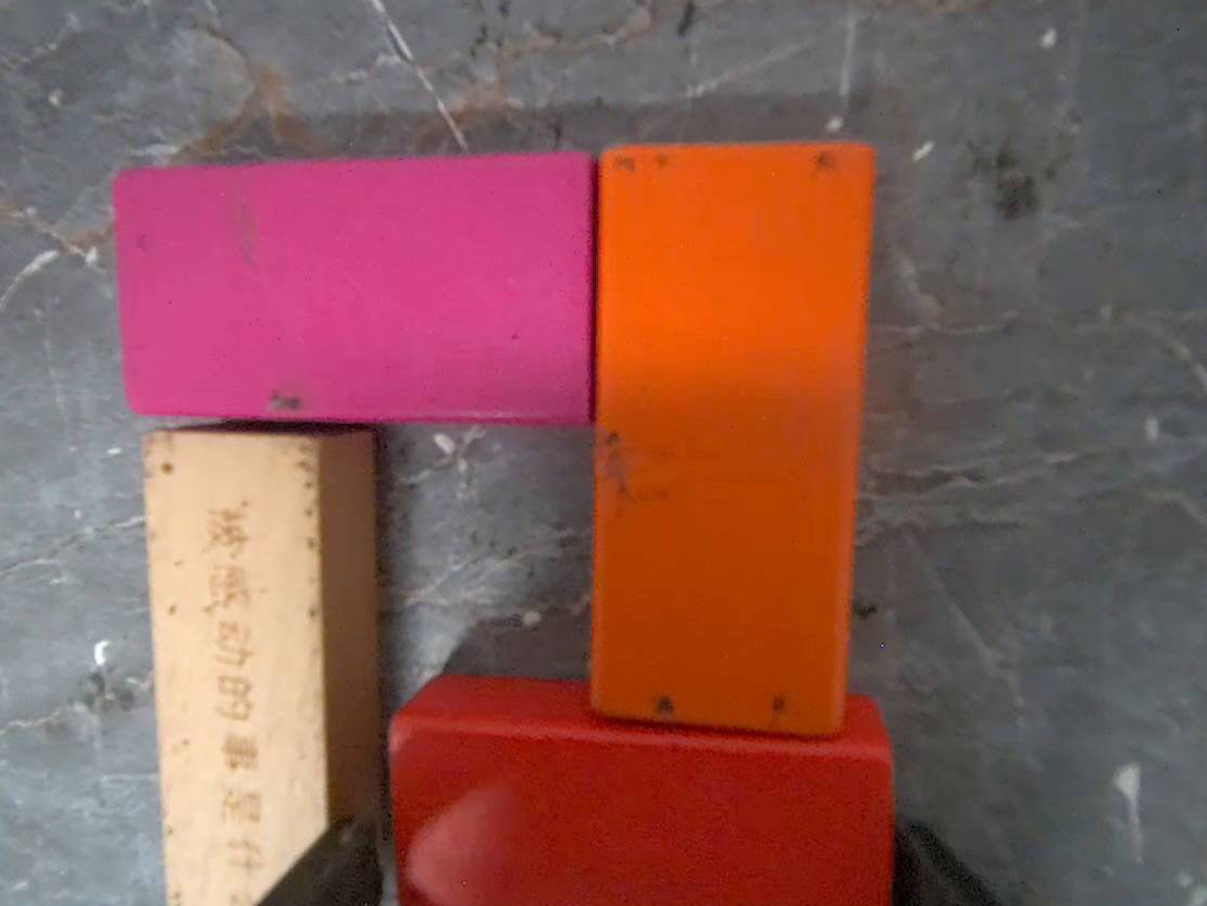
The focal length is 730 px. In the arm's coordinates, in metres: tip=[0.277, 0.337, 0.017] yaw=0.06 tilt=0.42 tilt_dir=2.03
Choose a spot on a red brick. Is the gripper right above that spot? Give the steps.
Red brick: pixel (641, 838)
Going straight down, the gripper lands at: (644, 858)
Error right in the image ~ 0.001 m
Error up in the image ~ 0.007 m
Image right, in the arm's axes = (cos(yaw), sin(yaw)) = (cos(0.06), sin(0.06)) = (0.998, 0.060)
Image up, in the arm's axes = (-sin(yaw), cos(yaw)) = (-0.060, 0.998)
Move = error right * image right + error up * image up = 0.001 * (0.998, 0.060) + 0.007 * (-0.060, 0.998) = (0.001, 0.007) m
Target = tip + move = (0.277, 0.337) + (0.001, 0.007) = (0.278, 0.344) m
Length of the move = sqrt(0.001**2 + 0.007**2) = 0.007 m
Lined up (within 0.02 m)? 0.007 < 0.02, so yes
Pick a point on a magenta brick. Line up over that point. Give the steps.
Magenta brick: pixel (358, 290)
Going straight down, the gripper lands at: (644, 858)
Error right in the image ~ -0.032 m
Error up in the image ~ 0.067 m
Image right, in the arm's axes = (cos(yaw), sin(yaw)) = (cos(0.06), sin(0.06)) = (0.998, 0.060)
Image up, in the arm's axes = (-sin(yaw), cos(yaw)) = (-0.060, 0.998)
Move = error right * image right + error up * image up = -0.032 * (0.998, 0.060) + 0.067 * (-0.060, 0.998) = (-0.036, 0.065) m
Target = tip + move = (0.277, 0.337) + (-0.036, 0.065) = (0.241, 0.402) m
Length of the move = sqrt((-0.036)**2 + 0.065**2) = 0.074 m
Already lined up (within 0.02 m)? 0.074 >= 0.02, so no
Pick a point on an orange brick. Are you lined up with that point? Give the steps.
Orange brick: pixel (730, 432)
Going straight down, the gripper lands at: (644, 858)
Error right in the image ~ 0.011 m
Error up in the image ~ 0.052 m
Image right, in the arm's axes = (cos(yaw), sin(yaw)) = (cos(0.06), sin(0.06)) = (0.998, 0.060)
Image up, in the arm's axes = (-sin(yaw), cos(yaw)) = (-0.060, 0.998)
Move = error right * image right + error up * image up = 0.011 * (0.998, 0.060) + 0.052 * (-0.060, 0.998) = (0.008, 0.053) m
Target = tip + move = (0.277, 0.337) + (0.008, 0.053) = (0.285, 0.390) m
Length of the move = sqrt(0.008**2 + 0.053**2) = 0.054 m
Lined up (within 0.02 m)? 0.054 >= 0.02, so no
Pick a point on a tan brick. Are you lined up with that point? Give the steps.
Tan brick: pixel (249, 669)
Going straight down, the gripper lands at: (644, 858)
Error right in the image ~ -0.050 m
Error up in the image ~ 0.023 m
Image right, in the arm's axes = (cos(yaw), sin(yaw)) = (cos(0.06), sin(0.06)) = (0.998, 0.060)
Image up, in the arm's axes = (-sin(yaw), cos(yaw)) = (-0.060, 0.998)
Move = error right * image right + error up * image up = -0.050 * (0.998, 0.060) + 0.023 * (-0.060, 0.998) = (-0.051, 0.020) m
Target = tip + move = (0.277, 0.337) + (-0.051, 0.020) = (0.226, 0.357) m
Length of the move = sqrt((-0.051)**2 + 0.020**2) = 0.055 m
Lined up (within 0.02 m)? 0.055 >= 0.02, so no
